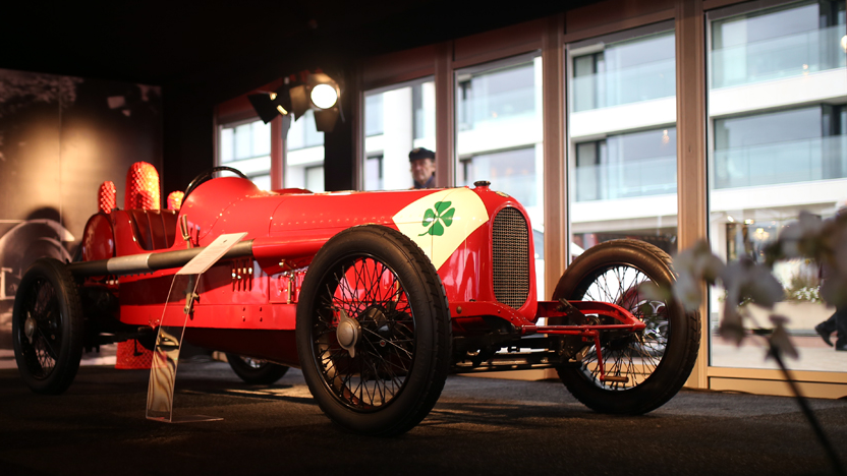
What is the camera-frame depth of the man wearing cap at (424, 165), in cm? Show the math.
Opposite edges: (421, 147), (424, 188)
Actual span parallel to the image plane ≈ 32.8 cm
Apparent span = √((424 - 421)² + (188 - 147)²) = 41 px
Focal length ≈ 870 px
Depth = focal length × actual span / apparent span = 870 × 32.8 / 41 = 696.0 cm
